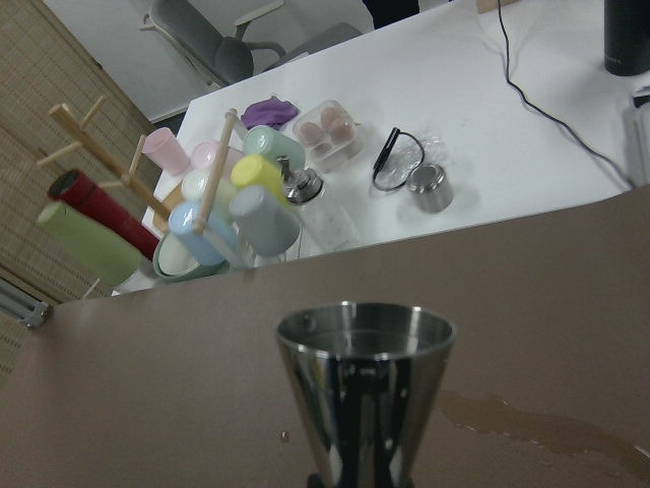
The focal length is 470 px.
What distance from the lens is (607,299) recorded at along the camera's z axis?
1.338 ft

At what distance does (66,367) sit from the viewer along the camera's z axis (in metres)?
0.65

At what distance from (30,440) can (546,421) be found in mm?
598

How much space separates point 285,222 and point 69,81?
49.76 inches

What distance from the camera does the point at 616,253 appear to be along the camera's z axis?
0.43 meters

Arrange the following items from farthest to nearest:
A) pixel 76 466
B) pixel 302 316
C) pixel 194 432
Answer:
pixel 76 466
pixel 194 432
pixel 302 316

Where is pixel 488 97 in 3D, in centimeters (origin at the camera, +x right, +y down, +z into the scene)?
(26.6, -24.5, 77.3)

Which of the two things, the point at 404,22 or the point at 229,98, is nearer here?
the point at 404,22

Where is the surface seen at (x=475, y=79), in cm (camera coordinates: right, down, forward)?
(25.8, -28.6, 81.0)

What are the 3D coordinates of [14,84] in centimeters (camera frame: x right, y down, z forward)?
(-89.5, -46.6, 135.3)

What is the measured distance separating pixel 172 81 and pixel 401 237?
2.22 meters

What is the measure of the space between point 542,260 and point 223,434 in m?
0.36

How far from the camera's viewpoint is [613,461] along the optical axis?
340 millimetres

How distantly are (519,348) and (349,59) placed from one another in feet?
2.59

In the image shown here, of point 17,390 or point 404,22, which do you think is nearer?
point 17,390

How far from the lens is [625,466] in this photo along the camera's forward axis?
13.22 inches

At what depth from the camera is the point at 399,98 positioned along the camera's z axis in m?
0.87

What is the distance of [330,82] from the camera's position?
99.8cm

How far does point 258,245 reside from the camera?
63.0cm

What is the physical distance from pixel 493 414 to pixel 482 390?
2.1cm

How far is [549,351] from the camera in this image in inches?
15.87

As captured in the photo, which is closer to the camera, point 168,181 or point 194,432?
point 194,432

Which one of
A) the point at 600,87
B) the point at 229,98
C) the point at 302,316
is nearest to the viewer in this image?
the point at 302,316
